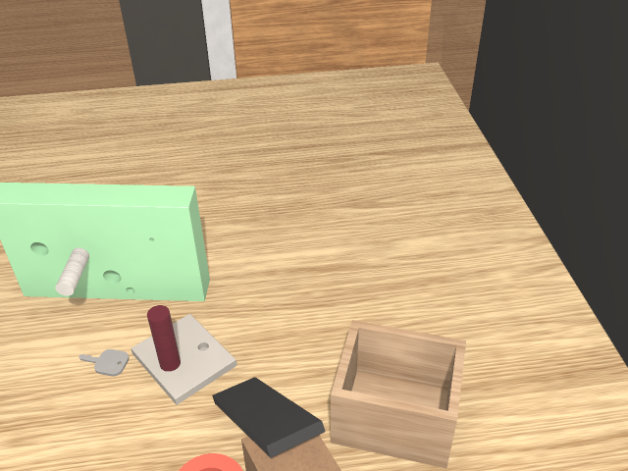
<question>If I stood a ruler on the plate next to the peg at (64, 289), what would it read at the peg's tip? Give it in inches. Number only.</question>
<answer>2</answer>
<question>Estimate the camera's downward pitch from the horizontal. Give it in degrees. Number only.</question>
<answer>41</answer>
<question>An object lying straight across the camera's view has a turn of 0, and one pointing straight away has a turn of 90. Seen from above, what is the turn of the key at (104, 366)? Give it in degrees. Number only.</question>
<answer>13</answer>
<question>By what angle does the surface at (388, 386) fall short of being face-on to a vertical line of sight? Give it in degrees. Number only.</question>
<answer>0</answer>
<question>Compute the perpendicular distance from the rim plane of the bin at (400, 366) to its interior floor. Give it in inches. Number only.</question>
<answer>2</answer>
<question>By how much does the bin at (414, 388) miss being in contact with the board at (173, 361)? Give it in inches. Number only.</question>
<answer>4</answer>
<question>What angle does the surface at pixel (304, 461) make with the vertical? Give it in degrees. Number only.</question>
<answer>90</answer>
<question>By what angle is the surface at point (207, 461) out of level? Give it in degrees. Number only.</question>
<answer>0</answer>
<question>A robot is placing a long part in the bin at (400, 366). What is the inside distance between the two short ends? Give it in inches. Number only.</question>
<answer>3</answer>
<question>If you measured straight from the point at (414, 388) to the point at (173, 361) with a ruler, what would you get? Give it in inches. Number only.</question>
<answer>9</answer>
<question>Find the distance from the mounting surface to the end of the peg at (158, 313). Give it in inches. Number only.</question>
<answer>3</answer>
